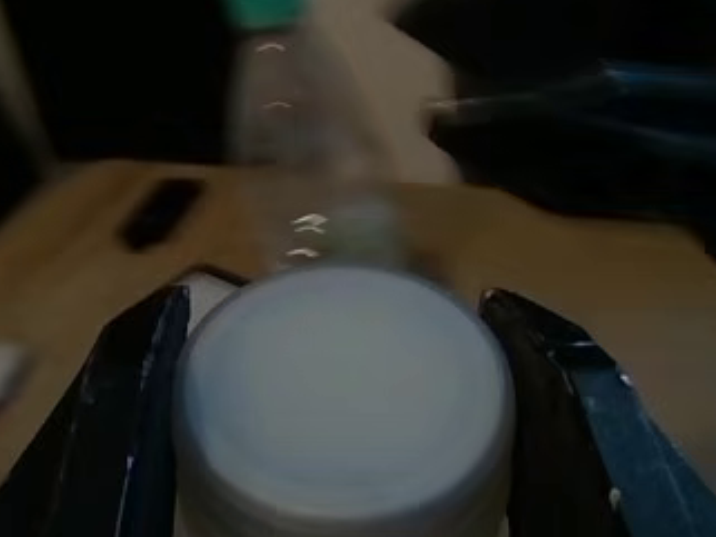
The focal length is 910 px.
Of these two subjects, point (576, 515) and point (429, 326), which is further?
point (429, 326)

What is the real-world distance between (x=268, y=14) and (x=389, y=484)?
1.015 feet

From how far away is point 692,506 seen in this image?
0.074 metres

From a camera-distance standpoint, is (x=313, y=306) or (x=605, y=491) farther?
(x=313, y=306)

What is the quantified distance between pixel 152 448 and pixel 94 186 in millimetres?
655

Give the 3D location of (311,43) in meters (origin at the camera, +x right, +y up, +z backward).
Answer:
(-0.020, 0.096, -0.381)

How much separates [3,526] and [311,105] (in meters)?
0.319

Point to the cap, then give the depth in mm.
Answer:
(342, 388), 92 mm

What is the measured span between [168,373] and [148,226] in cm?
55.3

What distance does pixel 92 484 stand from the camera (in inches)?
2.83

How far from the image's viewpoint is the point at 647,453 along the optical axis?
0.078 metres

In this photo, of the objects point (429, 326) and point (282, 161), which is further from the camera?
point (282, 161)

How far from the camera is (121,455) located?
0.075 m

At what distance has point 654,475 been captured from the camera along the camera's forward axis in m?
0.076

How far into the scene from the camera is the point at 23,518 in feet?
0.232

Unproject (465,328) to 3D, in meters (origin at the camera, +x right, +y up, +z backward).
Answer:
(0.011, -0.006, -0.099)

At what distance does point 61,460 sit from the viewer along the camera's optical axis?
75mm

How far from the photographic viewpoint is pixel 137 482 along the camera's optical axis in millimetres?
74
